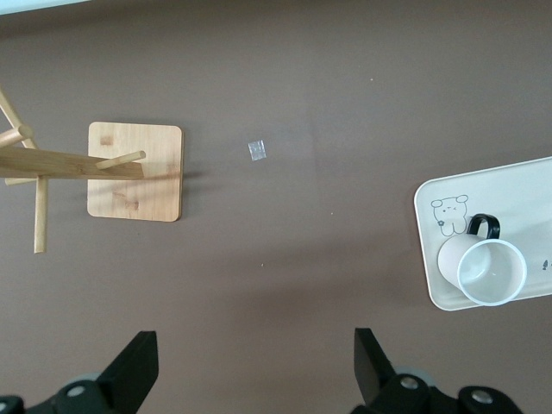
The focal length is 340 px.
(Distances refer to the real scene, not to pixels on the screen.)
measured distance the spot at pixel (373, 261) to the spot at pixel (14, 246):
63 cm.
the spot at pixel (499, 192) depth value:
54 cm.
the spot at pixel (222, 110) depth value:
55 cm.
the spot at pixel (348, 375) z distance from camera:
57 cm.
